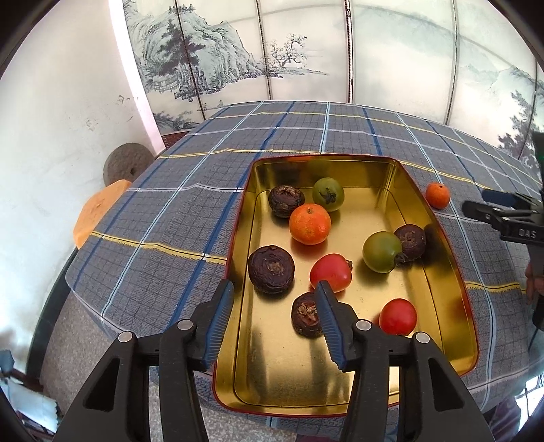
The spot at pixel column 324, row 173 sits 236 millimeters from the camera.
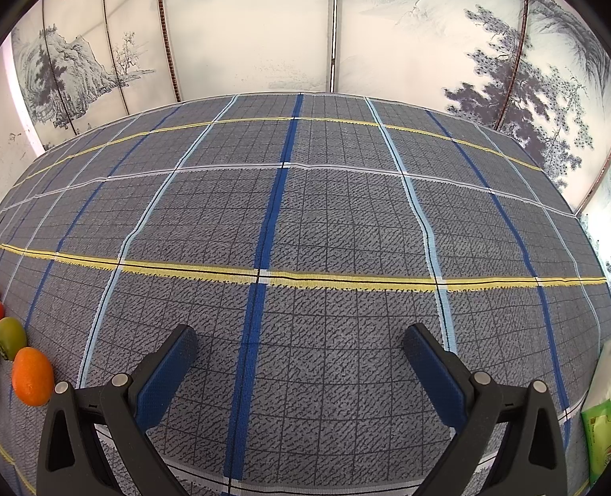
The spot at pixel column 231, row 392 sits 98 millimeters from the camera.
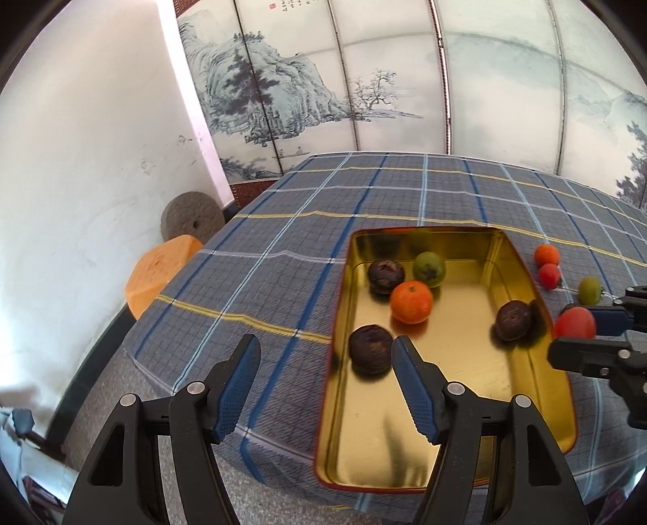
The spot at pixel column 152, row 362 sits 235 millimeters from the camera.
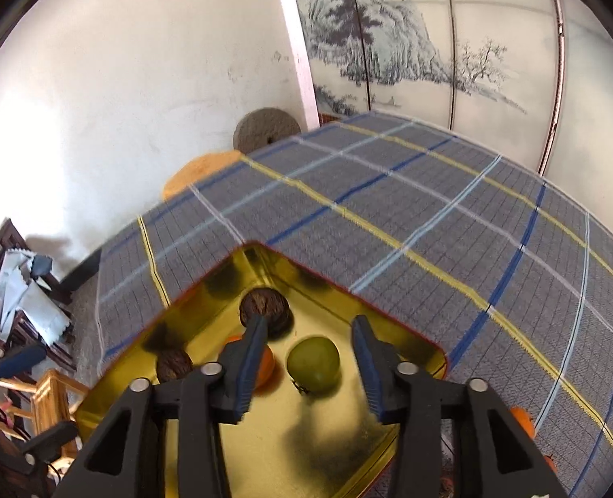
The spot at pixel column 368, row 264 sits 225 millimeters from the camera.
